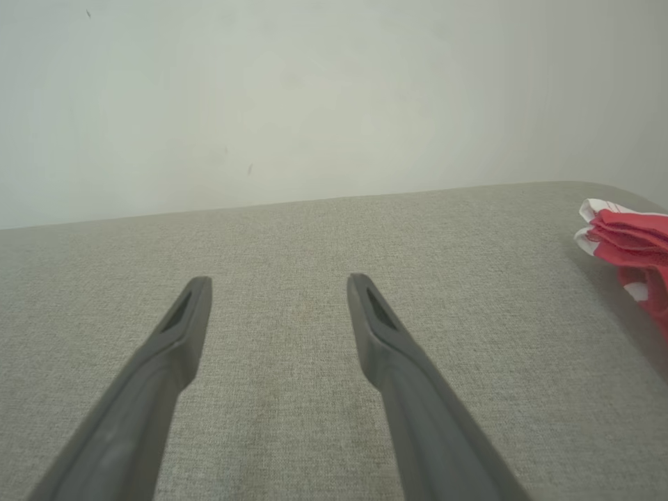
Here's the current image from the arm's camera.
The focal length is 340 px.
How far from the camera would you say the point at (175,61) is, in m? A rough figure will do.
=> 0.50 m
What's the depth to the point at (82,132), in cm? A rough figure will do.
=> 53 cm
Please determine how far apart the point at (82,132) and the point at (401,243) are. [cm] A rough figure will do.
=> 56 cm
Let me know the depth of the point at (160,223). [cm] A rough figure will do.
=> 39 cm
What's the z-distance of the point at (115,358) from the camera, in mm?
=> 201 mm
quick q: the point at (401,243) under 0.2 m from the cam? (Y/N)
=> N
